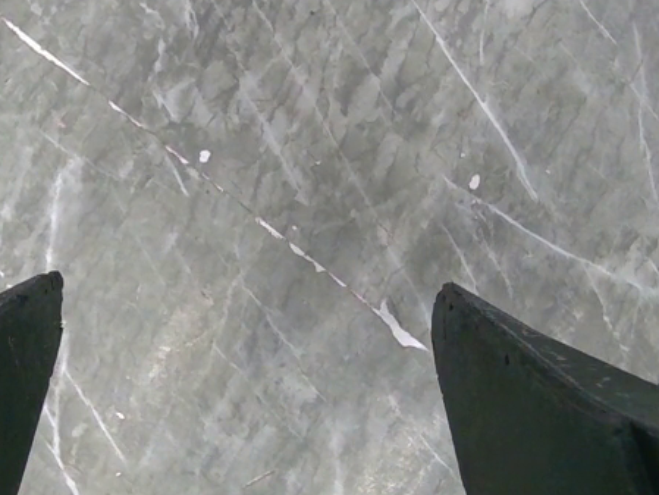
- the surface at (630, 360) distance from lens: 34 cm.
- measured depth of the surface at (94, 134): 33 cm.
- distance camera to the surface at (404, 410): 33 cm.
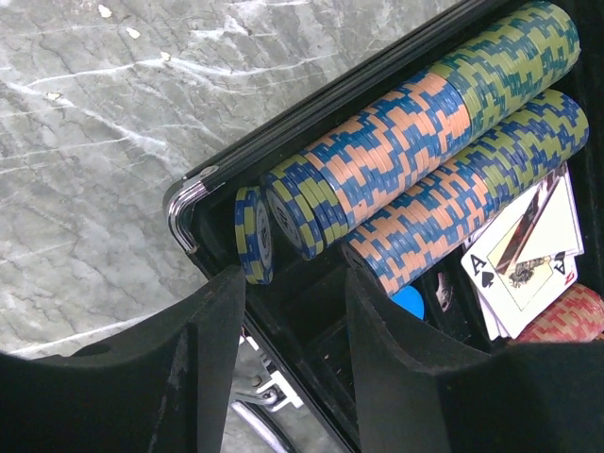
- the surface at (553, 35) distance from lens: 17 cm.
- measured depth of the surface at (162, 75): 16 cm.
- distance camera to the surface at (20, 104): 15 cm.
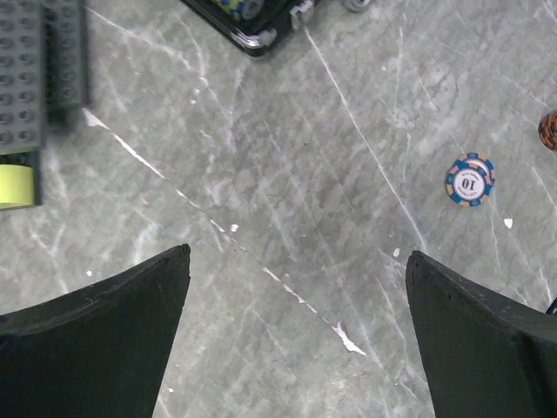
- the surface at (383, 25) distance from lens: 35 cm.
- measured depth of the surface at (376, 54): 35 cm.
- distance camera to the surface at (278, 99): 35 cm.
